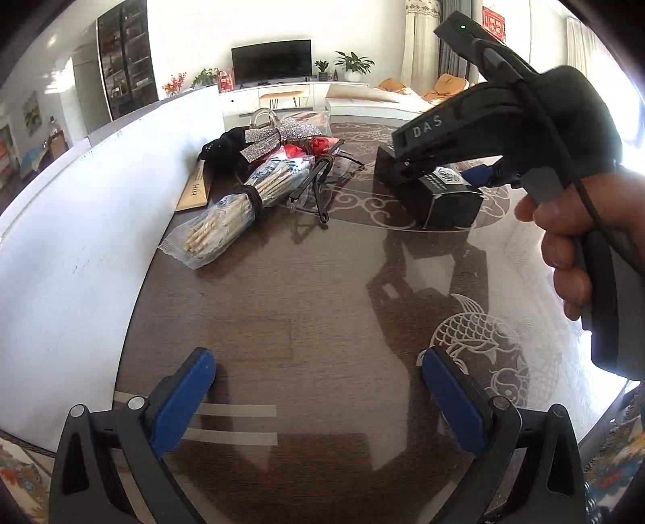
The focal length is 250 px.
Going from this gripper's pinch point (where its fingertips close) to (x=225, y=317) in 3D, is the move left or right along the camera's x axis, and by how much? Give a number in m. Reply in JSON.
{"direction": "left", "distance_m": 0.052}

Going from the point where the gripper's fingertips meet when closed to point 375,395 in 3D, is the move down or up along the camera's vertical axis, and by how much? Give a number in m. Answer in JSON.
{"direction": "down", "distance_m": 0.020}

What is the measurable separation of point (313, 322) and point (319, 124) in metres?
0.341

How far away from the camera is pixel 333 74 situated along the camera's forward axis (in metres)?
2.157

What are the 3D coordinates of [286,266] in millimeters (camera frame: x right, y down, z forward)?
(-19, -8, 160)

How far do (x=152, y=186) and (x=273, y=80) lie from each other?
2998 millimetres

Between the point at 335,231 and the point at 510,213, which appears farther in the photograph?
the point at 510,213

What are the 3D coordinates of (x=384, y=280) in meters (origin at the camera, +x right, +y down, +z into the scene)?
(0.042, 0.001, 0.151)

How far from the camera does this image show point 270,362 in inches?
4.65

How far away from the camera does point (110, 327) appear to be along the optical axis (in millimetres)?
107

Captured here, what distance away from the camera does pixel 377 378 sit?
11.2 centimetres

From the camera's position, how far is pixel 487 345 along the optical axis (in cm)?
11.8

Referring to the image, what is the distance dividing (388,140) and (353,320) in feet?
1.041

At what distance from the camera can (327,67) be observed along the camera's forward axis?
208.4 centimetres

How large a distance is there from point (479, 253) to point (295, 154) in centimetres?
19.5

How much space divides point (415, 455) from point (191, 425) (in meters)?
0.107

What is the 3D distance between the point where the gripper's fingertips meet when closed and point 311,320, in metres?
0.013

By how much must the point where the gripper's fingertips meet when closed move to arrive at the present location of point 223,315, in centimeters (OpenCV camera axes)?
(-5.3, -1.4, 0.6)

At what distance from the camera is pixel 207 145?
0.714 ft

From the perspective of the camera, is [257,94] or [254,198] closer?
[254,198]

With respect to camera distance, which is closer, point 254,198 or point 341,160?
point 254,198

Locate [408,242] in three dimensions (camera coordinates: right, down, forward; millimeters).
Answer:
(68, -27, 174)

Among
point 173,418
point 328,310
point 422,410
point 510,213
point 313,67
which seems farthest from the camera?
point 313,67

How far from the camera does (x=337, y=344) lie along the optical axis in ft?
0.408

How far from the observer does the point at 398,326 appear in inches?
5.12

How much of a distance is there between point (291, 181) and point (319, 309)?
108 mm

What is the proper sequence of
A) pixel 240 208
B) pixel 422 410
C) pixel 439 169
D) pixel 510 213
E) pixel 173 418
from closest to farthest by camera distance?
pixel 173 418, pixel 422 410, pixel 240 208, pixel 439 169, pixel 510 213
